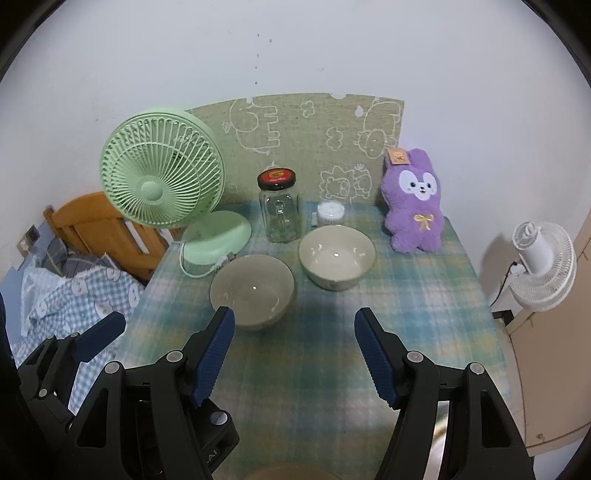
So how far away from us is the spot at (156, 302) in this picture, in inches?
Approximately 15.0 in.

So how far away from us is the spot at (307, 383) in this picture, in inches?
Approximately 10.9 in.

So how far away from us is the spot at (192, 161) in this picture, in inches?
Approximately 10.4 in.

So how far away from us is the spot at (452, 102) in this picture, in inches?
Approximately 12.5 in.

So how far away from us is the spot at (375, 270) in this picture, in inches?
Approximately 16.0 in.

So how far away from us is the spot at (357, 96) in this picture, in inches?
Approximately 14.2 in.

